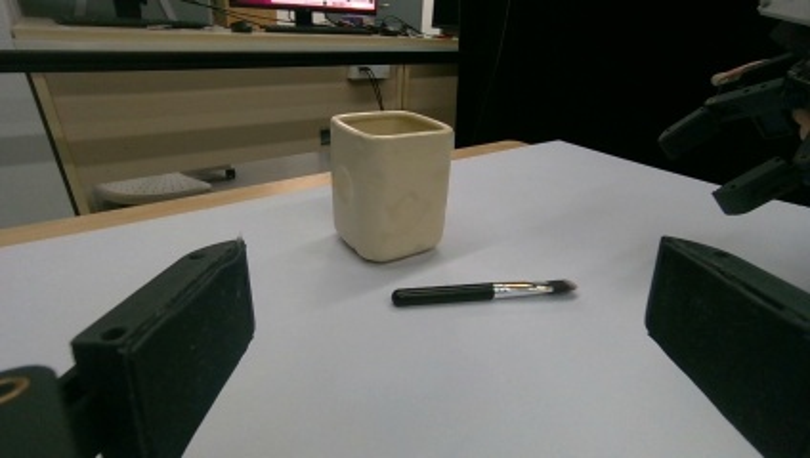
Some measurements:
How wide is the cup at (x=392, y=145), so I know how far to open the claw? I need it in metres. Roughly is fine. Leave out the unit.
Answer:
0.09
